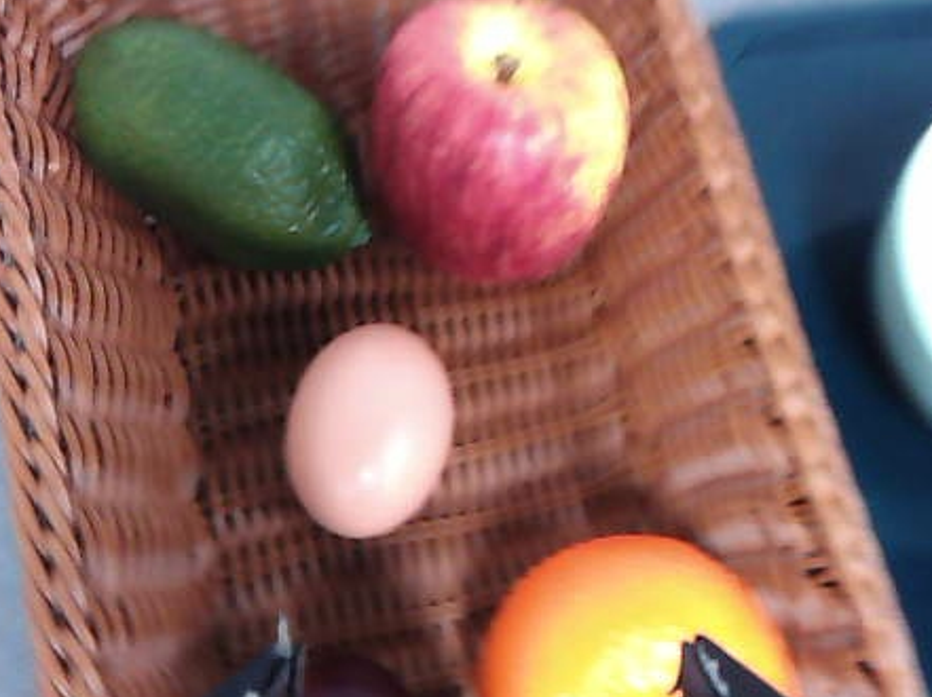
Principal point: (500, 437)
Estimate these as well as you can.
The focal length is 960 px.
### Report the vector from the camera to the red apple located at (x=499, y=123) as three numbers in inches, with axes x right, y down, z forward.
(0.0, -3.1, 9.4)

